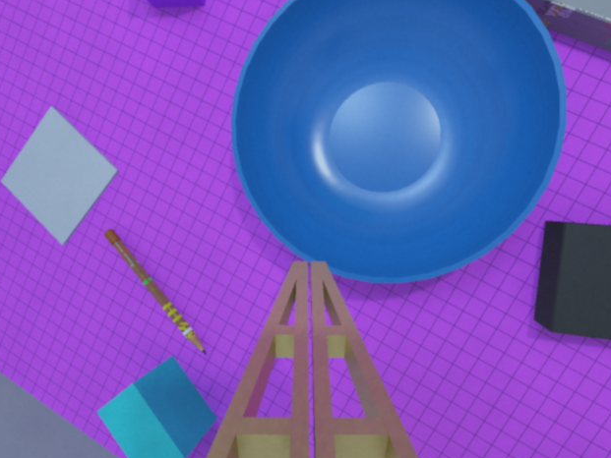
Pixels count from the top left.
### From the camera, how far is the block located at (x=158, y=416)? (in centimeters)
23.1 centimeters

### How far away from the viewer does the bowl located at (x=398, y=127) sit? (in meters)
0.230 meters

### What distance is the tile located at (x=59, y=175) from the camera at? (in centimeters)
28.4 centimeters

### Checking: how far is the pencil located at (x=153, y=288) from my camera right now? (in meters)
0.268 meters

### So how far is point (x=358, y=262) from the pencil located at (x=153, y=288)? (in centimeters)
15.6 centimeters

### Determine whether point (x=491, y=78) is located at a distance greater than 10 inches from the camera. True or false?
false

